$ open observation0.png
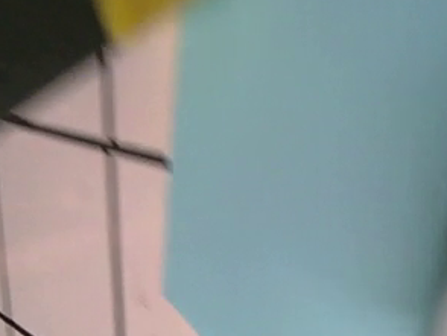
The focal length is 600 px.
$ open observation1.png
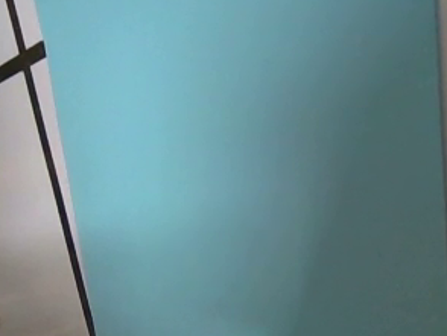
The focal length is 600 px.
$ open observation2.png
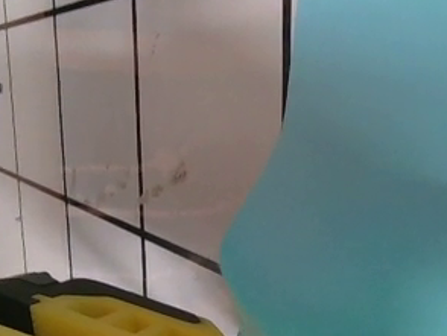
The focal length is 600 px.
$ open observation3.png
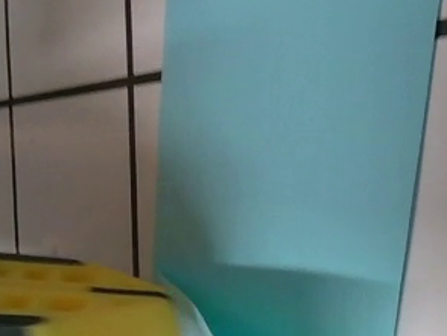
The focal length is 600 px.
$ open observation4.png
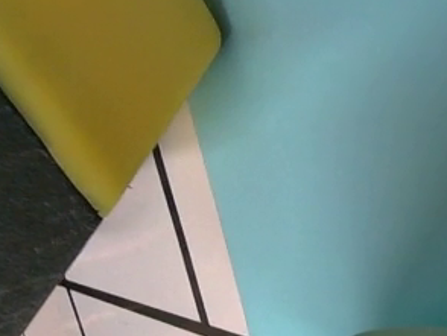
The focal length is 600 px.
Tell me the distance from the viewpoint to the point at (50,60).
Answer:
roughly 84 mm
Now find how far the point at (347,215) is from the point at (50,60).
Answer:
roughly 49 mm
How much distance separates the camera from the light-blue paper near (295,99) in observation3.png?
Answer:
roughly 158 mm
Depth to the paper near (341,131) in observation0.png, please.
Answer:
roughly 133 mm
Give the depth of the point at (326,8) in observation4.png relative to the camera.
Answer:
roughly 86 mm
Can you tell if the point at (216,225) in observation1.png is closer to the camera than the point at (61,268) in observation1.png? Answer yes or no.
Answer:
yes
